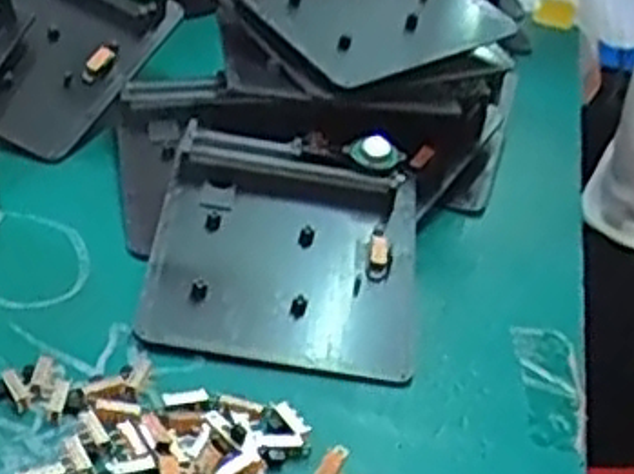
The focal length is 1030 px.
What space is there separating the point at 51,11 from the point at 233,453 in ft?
1.031

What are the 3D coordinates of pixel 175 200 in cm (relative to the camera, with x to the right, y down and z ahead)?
(-6.3, -1.6, 45.8)

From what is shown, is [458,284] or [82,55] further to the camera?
[82,55]

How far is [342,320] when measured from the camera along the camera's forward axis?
419mm

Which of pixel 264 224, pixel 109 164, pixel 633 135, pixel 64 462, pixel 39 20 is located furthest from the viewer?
pixel 633 135

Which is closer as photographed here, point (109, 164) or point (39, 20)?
point (109, 164)

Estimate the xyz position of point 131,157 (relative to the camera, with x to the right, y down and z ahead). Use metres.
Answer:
(-0.091, -0.039, 0.510)

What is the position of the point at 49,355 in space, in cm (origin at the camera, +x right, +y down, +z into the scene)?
(-10.1, 4.4, 38.3)

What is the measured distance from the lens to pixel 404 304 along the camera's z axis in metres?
0.433

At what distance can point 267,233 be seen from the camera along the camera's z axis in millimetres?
454

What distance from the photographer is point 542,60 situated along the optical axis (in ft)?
2.315

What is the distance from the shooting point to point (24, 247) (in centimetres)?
44.6

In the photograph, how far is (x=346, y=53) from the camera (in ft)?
1.660

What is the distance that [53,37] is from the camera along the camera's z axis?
553 mm

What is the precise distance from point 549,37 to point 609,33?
0.555 ft

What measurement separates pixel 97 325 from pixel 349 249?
0.377ft

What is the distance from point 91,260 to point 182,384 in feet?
0.306

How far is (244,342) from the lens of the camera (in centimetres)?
40.2

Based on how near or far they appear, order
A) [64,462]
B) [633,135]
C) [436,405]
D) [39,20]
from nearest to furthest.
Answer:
[64,462] < [436,405] < [39,20] < [633,135]

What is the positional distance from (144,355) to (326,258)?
0.095 meters

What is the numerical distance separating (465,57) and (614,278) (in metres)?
0.337

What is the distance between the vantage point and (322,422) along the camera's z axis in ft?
1.221

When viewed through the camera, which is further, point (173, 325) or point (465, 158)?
point (465, 158)
